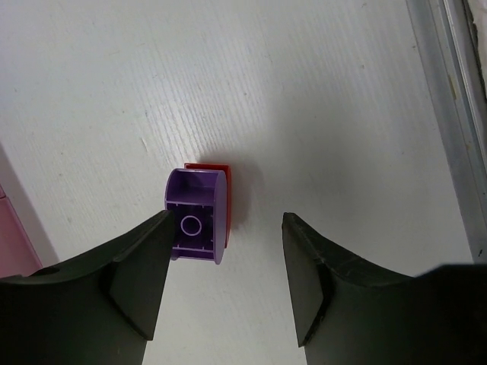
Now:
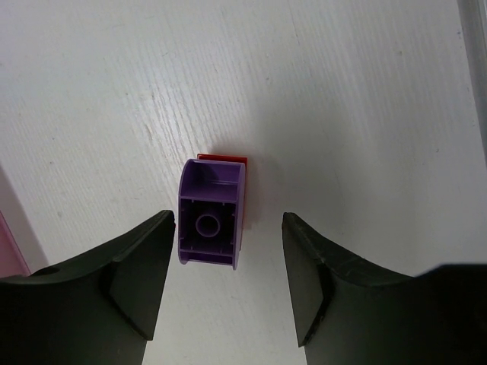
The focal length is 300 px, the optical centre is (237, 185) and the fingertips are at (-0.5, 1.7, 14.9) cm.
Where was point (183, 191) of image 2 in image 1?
[169, 196]
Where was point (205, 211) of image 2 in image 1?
[188, 213]
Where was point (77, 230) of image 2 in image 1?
[85, 233]
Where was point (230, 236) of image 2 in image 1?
[210, 234]
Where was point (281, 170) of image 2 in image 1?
[262, 174]
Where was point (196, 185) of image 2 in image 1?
[181, 190]
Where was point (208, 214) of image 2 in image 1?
[191, 216]
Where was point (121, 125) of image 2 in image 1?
[119, 139]
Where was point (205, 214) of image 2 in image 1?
[189, 215]
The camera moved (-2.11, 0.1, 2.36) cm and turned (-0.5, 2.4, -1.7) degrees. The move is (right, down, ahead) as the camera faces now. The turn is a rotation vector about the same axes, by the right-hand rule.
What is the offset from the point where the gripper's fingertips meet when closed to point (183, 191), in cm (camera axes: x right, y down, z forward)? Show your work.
Match in image 1: (169, 196)
Lens distortion: small
With the camera's turn undone = (169, 196) rotated by (0.5, -2.4, 1.7) degrees = (155, 191)
Disparity in x = 155 - 183 = -28 px
Pixels from centre = 155 - 237 = -82 px
Depth = (focal length * move right - pixels from centre * move ahead) / disparity = (300 * (-2.11) - (-82) * 2.36) / (-28) = (-633 - (-193.52)) / (-28) = -439.48 / (-28) = 15.7 cm
Right of the camera = (x - centre x) * depth / focal length = (183 - 237) * 15.7 / 300 = -2.8 cm
Down from the camera = (y - centre y) * depth / focal length = (191 - 185) * 15.7 / 300 = 0.3 cm
Offset = (right, down, depth) - fingertips = (-2.8, 0.3, 15.7) - (-0.5, 1.7, 14.9) = (-2.3, -1.4, 0.8) cm
Between the fingers? no
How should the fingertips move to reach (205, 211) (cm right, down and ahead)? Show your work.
Match in image 1: (188, 213)
Lens distortion: small
With the camera's turn undone = (188, 213) rotated by (0.5, -2.4, 1.7) degrees = (174, 209)
Disparity in x = 174 - 205 = -31 px
Pixels from centre = 174 - 237 = -63 px
Depth = (focal length * move right - pixels from centre * move ahead) / disparity = (300 * (-2.11) - (-63) * 2.36) / (-31) = (-633 - (-148.68)) / (-31) = -484.32 / (-31) = 15.6 cm
Right of the camera = (x - centre x) * depth / focal length = (205 - 237) * 15.6 / 300 = -1.7 cm
Down from the camera = (y - centre y) * depth / focal length = (211 - 185) * 15.6 / 300 = 1.4 cm
Offset = (right, down, depth) - fingertips = (-1.7, 1.4, 15.6) - (-0.5, 1.7, 14.9) = (-1.2, -0.3, 0.7) cm
Between the fingers? maybe
